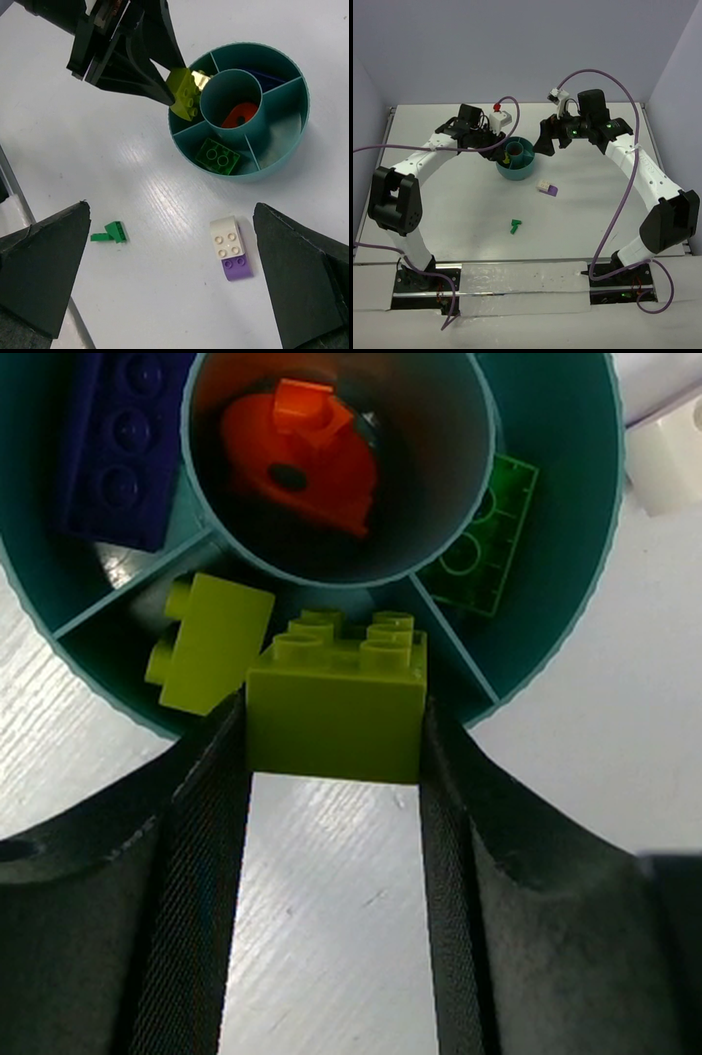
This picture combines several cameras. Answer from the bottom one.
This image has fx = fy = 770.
Is the gripper more to the left than the dark purple brick @ (125, 424) is? Answer: no
The lime-green brick @ (338, 699) sideways from the fingers: how far? Answer: right by 1 millimeter
How much approach distance remains between the fingertips and the dark purple brick @ (125, 424)? Answer: about 91 millimeters
